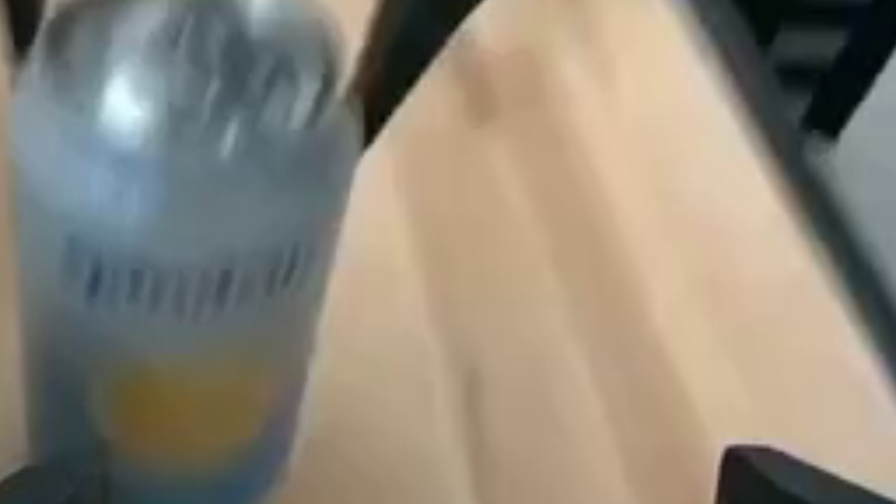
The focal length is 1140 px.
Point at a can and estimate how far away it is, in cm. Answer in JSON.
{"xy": [187, 131], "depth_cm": 21.5}
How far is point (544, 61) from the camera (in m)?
0.504
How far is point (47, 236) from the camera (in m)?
0.234
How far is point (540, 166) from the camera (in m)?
0.447
